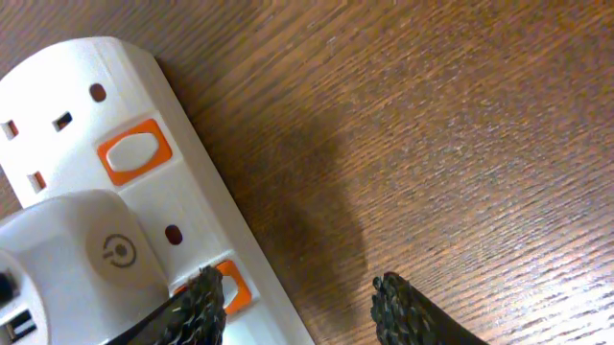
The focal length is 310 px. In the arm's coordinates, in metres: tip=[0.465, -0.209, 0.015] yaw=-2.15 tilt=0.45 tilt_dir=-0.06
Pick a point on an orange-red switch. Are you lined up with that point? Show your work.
Orange-red switch: at (237, 288)
Where the gripper would land: (317, 262)
Error right in the image ≈ -0.022 m
Error up in the image ≈ -0.003 m
Image right, in the arm's axes = (cos(yaw), sin(yaw)) = (cos(-2.15), sin(-2.15)) = (-0.547, -0.837)
Image up, in the arm's axes = (-sin(yaw), cos(yaw)) = (0.837, -0.547)
Move = error right × image right + error up × image up = -0.022 × (-0.547, -0.837) + (-0.003) × (0.837, -0.547) = (0.010, 0.020) m
Target = tip + move = (0.465, -0.209) + (0.010, 0.020) = (0.475, -0.189) m
Distance to move = √(0.010² + 0.020²) = 0.022 m
Lined up (within 0.02 m)? 0.022 ≥ 0.02, so no
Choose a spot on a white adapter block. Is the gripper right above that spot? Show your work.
White adapter block: at (82, 253)
Where the gripper would land: (317, 262)
Error right in the image ≈ -0.046 m
Error up in the image ≈ 0.015 m
Image right, in the arm's axes = (cos(yaw), sin(yaw)) = (cos(-2.15), sin(-2.15)) = (-0.547, -0.837)
Image up, in the arm's axes = (-sin(yaw), cos(yaw)) = (0.837, -0.547)
Move = error right × image right + error up × image up = -0.046 × (-0.547, -0.837) + 0.015 × (0.837, -0.547) = (0.038, 0.030) m
Target = tip + move = (0.465, -0.209) + (0.038, 0.030) = (0.503, -0.179) m
Distance to move = √(0.038² + 0.030²) = 0.048 m
Lined up (within 0.02 m)? 0.048 ≥ 0.02, so no
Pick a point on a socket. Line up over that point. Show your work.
Socket: at (193, 193)
Where the gripper would land: (317, 262)
Error right in the image ≈ -0.038 m
Error up in the image ≈ 0.027 m
Image right, in the arm's axes = (cos(yaw), sin(yaw)) = (cos(-2.15), sin(-2.15)) = (-0.547, -0.837)
Image up, in the arm's axes = (-sin(yaw), cos(yaw)) = (0.837, -0.547)
Move = error right × image right + error up × image up = -0.038 × (-0.547, -0.837) + 0.027 × (0.837, -0.547) = (0.043, 0.017) m
Target = tip + move = (0.465, -0.209) + (0.043, 0.017) = (0.508, -0.192) m
Distance to move = √(0.043² + 0.017²) = 0.046 m
Lined up already (within 0.02 m)? 0.046 ≥ 0.02, so no
